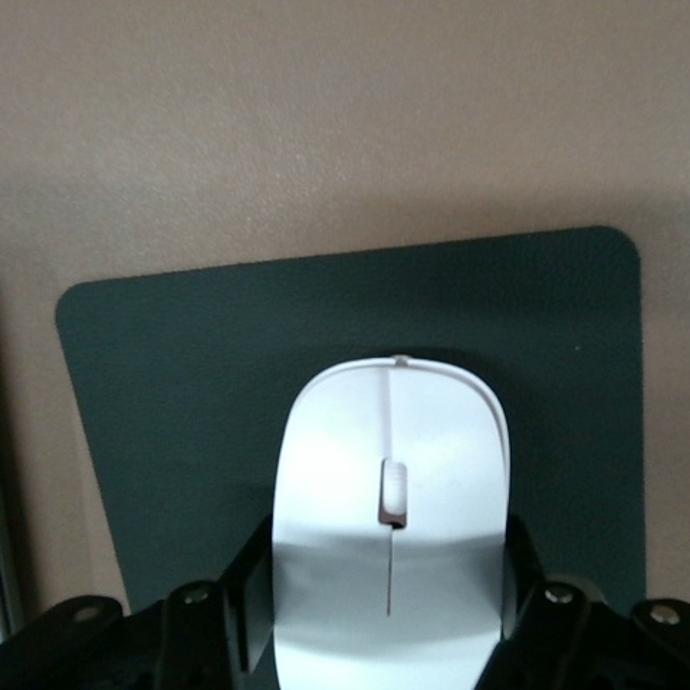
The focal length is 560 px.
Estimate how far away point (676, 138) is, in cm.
14.7
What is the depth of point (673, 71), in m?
0.143
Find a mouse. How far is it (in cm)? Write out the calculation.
Position in the image: (391, 499)
Endpoints: (273, 522), (505, 522)
Size in pixels = 505 - 273 = 232 px
Physical size ≈ 5.7 cm
Depth = focal length * physical size / size in pixels = 560 * 5.7 / 232 = 13.8 cm
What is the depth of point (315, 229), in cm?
15.2
